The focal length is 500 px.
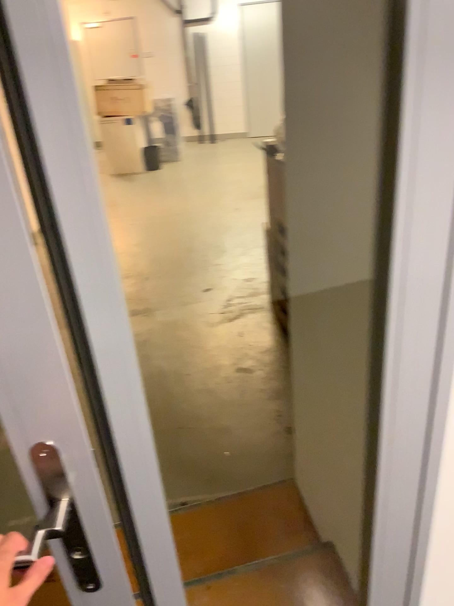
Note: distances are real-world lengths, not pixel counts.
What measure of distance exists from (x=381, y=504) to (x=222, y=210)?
7.09 ft

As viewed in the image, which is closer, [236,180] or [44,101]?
[44,101]

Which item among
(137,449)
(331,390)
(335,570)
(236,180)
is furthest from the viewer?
(236,180)

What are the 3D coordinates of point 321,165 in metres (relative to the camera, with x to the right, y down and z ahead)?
(0.21, -0.29, 1.11)

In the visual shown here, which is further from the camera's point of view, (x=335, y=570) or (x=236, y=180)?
(x=236, y=180)

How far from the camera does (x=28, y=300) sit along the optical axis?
1.77 ft

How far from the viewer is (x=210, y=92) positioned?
105 inches

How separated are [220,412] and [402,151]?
7.42 feet

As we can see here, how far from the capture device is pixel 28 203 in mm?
532

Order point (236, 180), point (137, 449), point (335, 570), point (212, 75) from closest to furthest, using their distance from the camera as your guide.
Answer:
point (137, 449), point (335, 570), point (212, 75), point (236, 180)

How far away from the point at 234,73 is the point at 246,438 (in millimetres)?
1885

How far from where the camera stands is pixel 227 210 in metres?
2.97

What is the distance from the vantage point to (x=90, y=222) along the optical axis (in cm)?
66

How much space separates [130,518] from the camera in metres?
0.83

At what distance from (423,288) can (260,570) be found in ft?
4.34

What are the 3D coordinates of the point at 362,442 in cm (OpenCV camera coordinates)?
(33, 36, 123)

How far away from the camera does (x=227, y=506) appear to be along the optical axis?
2148mm

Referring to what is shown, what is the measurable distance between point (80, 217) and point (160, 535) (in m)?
0.58

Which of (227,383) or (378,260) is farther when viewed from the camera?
(227,383)

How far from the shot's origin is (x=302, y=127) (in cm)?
113

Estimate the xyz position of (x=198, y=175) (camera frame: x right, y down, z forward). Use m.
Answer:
(-0.15, -0.68, 2.85)

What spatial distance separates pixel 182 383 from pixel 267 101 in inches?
66.8

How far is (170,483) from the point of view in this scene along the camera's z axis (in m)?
2.38
